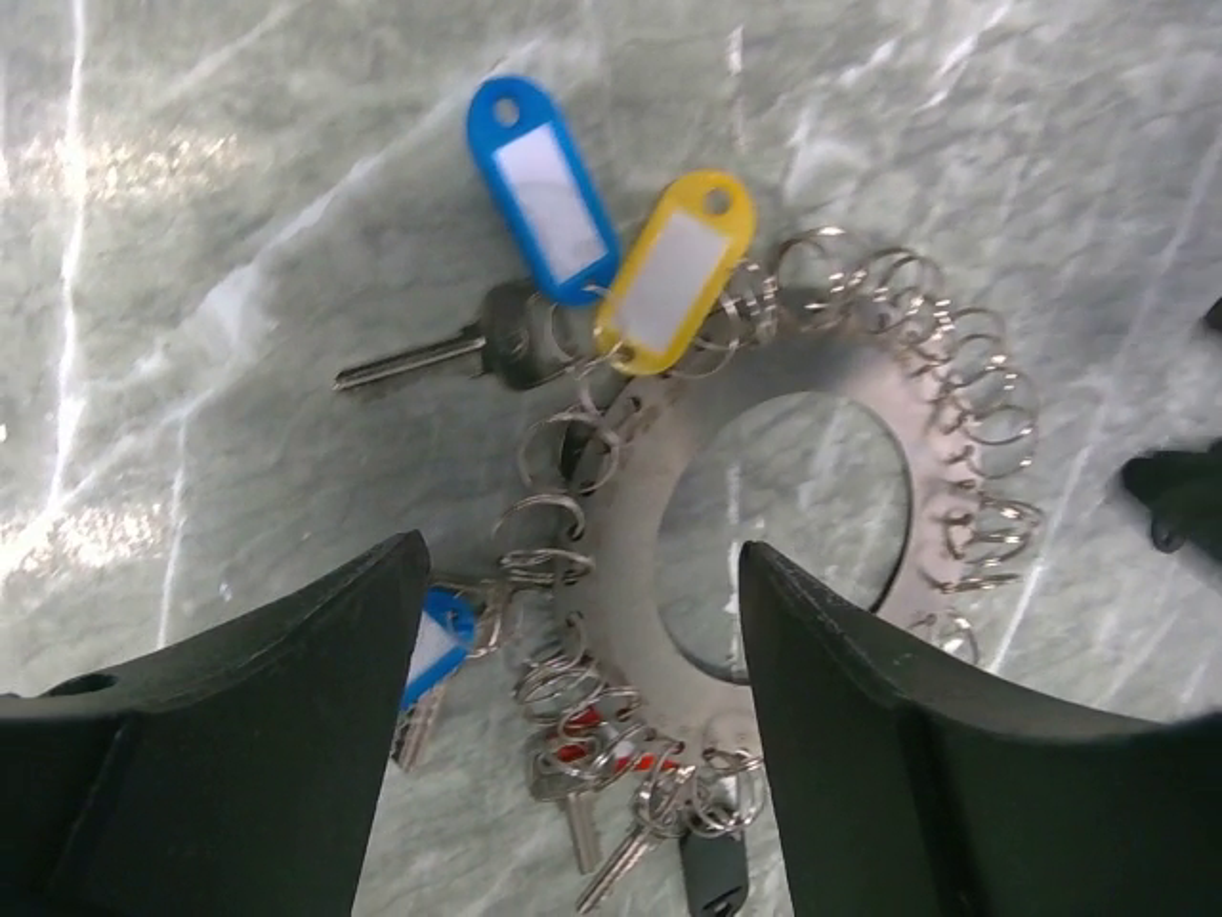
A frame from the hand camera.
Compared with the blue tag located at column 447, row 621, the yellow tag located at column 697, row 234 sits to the right in the photo.
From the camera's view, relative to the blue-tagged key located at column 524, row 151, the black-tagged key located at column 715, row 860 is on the right.
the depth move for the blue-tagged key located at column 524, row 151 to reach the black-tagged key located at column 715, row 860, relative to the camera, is farther
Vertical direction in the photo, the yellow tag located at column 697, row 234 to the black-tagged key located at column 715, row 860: down.
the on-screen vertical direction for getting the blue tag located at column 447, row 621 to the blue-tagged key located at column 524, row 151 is up
